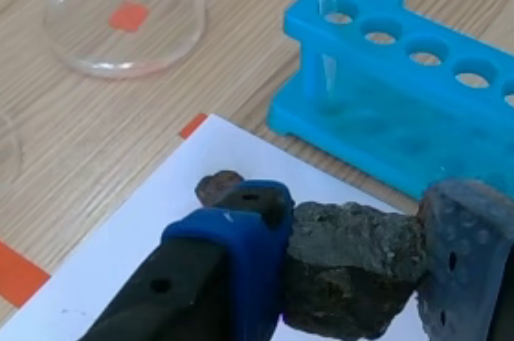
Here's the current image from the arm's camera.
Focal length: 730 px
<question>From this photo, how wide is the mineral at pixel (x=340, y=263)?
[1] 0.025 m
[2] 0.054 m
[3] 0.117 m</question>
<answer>[1]</answer>
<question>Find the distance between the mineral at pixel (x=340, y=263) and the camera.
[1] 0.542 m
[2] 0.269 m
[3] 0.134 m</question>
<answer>[3]</answer>
